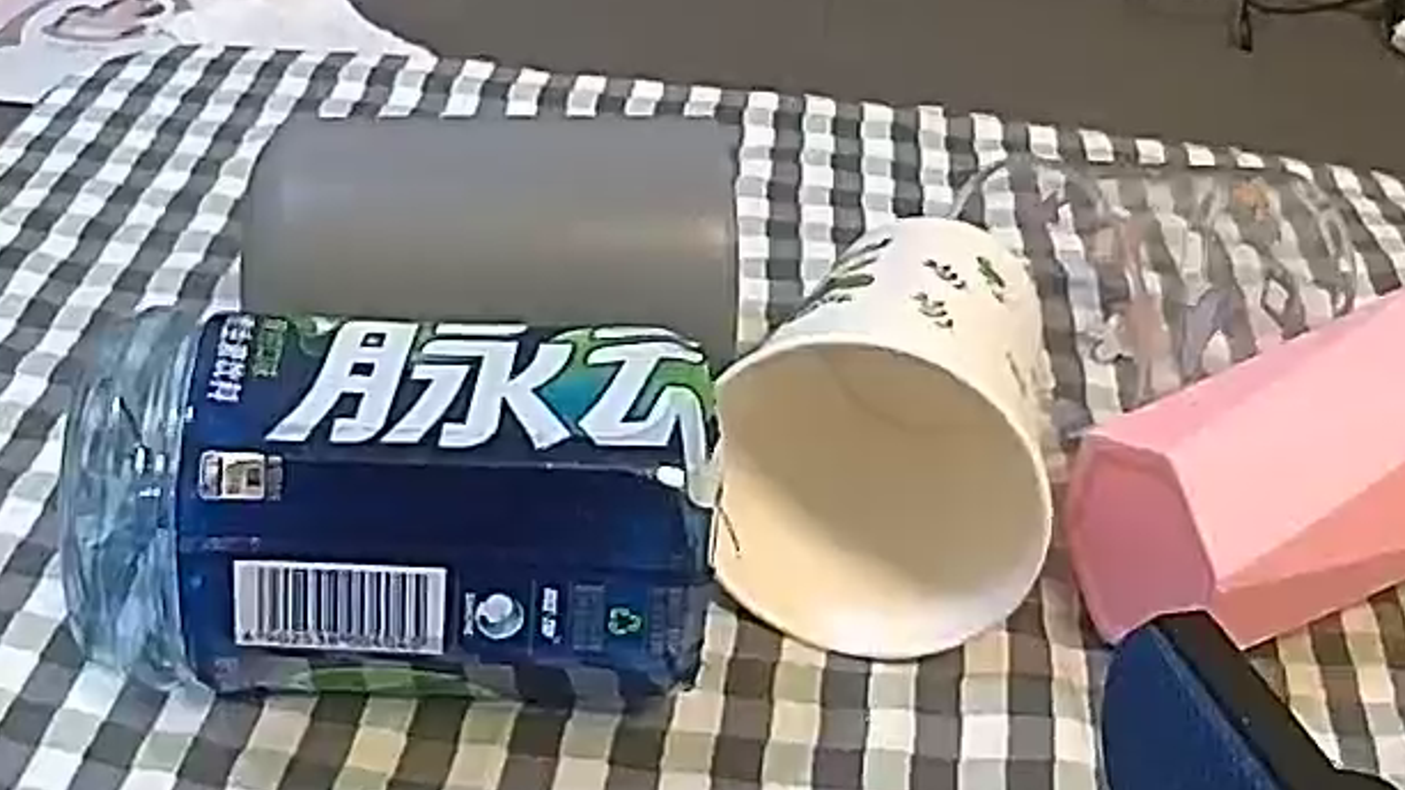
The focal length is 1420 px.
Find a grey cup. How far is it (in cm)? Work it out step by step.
Pixel: (494, 233)
Edge pixels: (237, 228), (735, 241)
Size in the image = sqrt((735 - 237)^2 + (241 - 228)^2) = 498 px
Actual size: about 10.2 cm
Depth = focal length * actual size / size in the image = 1420 * 10.2 / 498 = 29.1 cm
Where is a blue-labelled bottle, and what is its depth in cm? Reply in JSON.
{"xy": [391, 508], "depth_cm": 22.3}
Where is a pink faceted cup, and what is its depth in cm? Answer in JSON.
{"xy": [1309, 462], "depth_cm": 24.4}
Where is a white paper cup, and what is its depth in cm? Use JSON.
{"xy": [885, 462], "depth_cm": 26.6}
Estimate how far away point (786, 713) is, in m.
0.258
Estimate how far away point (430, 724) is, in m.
0.255
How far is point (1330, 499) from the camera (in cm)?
23.9
